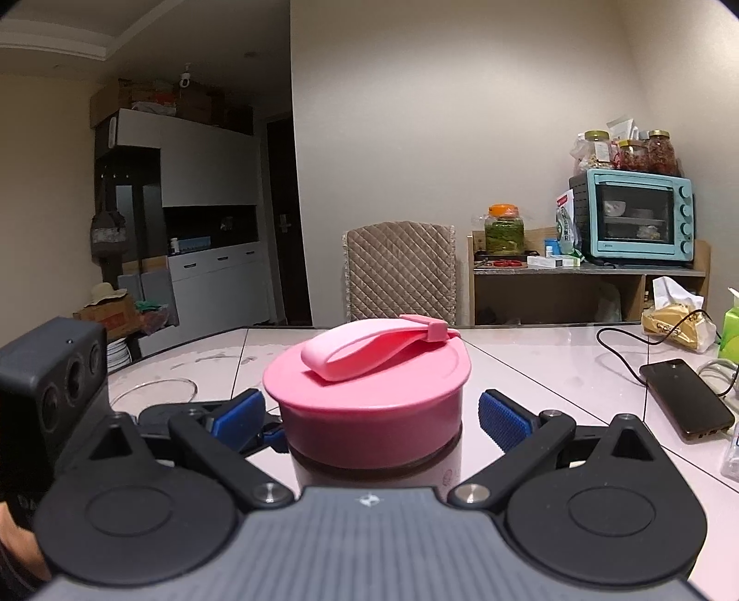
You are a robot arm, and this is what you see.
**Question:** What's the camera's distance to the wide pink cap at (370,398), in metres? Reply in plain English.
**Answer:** Looking through the camera, the wide pink cap at (370,398) is about 0.118 m away.

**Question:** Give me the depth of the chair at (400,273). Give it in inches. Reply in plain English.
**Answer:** From the viewpoint of this photo, the chair at (400,273) is 51.2 in away.

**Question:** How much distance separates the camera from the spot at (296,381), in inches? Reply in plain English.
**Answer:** The spot at (296,381) is at a depth of 5.1 in.

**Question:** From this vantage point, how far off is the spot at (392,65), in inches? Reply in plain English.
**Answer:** Relative to the camera, the spot at (392,65) sits at a depth of 48.4 in.

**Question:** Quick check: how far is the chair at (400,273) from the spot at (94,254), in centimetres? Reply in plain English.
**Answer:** The chair at (400,273) and the spot at (94,254) sit about 206.5 cm from each other.

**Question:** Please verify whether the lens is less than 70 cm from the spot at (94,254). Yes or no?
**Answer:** No.

